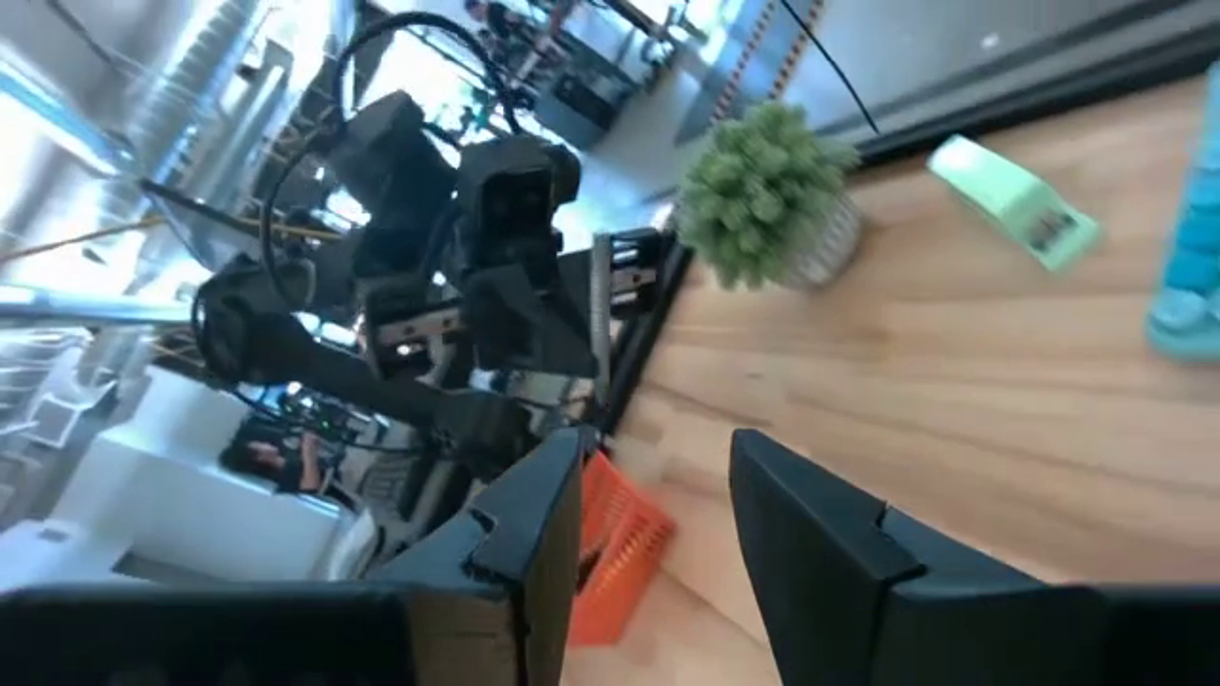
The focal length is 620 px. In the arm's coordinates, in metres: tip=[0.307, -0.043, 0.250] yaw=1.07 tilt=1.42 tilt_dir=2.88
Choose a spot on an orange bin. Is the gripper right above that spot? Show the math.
Orange bin: pixel (630, 526)
Going straight down, the gripper lands: below the image
Gap right in the image ≈ -0.296 m
Gap up in the image ≈ 0.253 m
Image right, in the arm's axes = (cos(yaw), sin(yaw)) = (cos(1.07), sin(1.07)) = (0.480, 0.877)
Image up, in the arm's axes = (-sin(yaw), cos(yaw)) = (-0.877, 0.480)
Move = gap right × image right + gap up × image up = -0.296 × (0.480, 0.877) + 0.253 × (-0.877, 0.480) = (-0.364, -0.138) m
Target = tip + move = (0.307, -0.043) + (-0.364, -0.138) = (-0.057, -0.181) m
Distance to move = √((-0.364)² + (-0.138)²) = 0.389 m
Lined up (within 0.02 m)? 0.389 ≥ 0.02, so no
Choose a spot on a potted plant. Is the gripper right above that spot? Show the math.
Potted plant: pixel (769, 218)
Going straight down, the gripper lands: below the image
Gap right in the image ≈ -0.038 m
Gap up in the image ≈ 0.340 m
Image right, in the arm's axes = (cos(yaw), sin(yaw)) = (cos(1.07), sin(1.07)) = (0.480, 0.877)
Image up, in the arm's axes = (-sin(yaw), cos(yaw)) = (-0.877, 0.480)
Move = gap right × image right + gap up × image up = -0.038 × (0.480, 0.877) + 0.340 × (-0.877, 0.480) = (-0.316, 0.130) m
Target = tip + move = (0.307, -0.043) + (-0.316, 0.130) = (-0.009, 0.087) m
Distance to move = √((-0.316)² + 0.130²) = 0.342 m
Lined up (within 0.02 m)? 0.342 ≥ 0.02, so no
